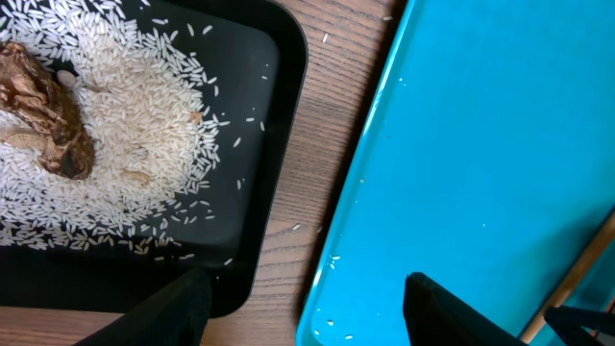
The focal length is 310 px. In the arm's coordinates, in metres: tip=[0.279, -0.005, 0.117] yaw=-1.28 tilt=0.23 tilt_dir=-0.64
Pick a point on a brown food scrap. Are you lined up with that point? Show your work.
Brown food scrap: at (35, 99)
Going straight down, the gripper lands at: (278, 182)
Offset right in the picture ≈ -0.121 m
Offset up in the picture ≈ 0.047 m
Picture right, in the arm's axes = (cos(yaw), sin(yaw)) = (cos(-1.28), sin(-1.28)) = (0.287, -0.958)
Picture up, in the arm's axes = (-sin(yaw), cos(yaw)) = (0.958, 0.287)
Move = offset right * picture right + offset up * picture up = -0.121 * (0.287, -0.958) + 0.047 * (0.958, 0.287) = (0.010, 0.129) m
New position = tip + move = (0.279, -0.005) + (0.010, 0.129) = (0.289, 0.124) m
Length of the move = sqrt(0.010^2 + 0.129^2) = 0.129 m
Lined up (within 0.02 m)? 0.129 >= 0.02, so no
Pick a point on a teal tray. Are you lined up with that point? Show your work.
Teal tray: at (477, 200)
Going straight down, the gripper lands at: (278, 182)
Offset right in the picture ≈ 0.162 m
Offset up in the picture ≈ -0.036 m
Picture right, in the arm's axes = (cos(yaw), sin(yaw)) = (cos(-1.28), sin(-1.28)) = (0.287, -0.958)
Picture up, in the arm's axes = (-sin(yaw), cos(yaw)) = (0.958, 0.287)
Move = offset right * picture right + offset up * picture up = 0.162 * (0.287, -0.958) + (-0.036) * (0.958, 0.287) = (0.012, -0.166) m
New position = tip + move = (0.279, -0.005) + (0.012, -0.166) = (0.291, -0.171) m
Length of the move = sqrt(0.012^2 + (-0.166)^2) = 0.166 m
Lined up (within 0.02 m)? 0.166 >= 0.02, so no
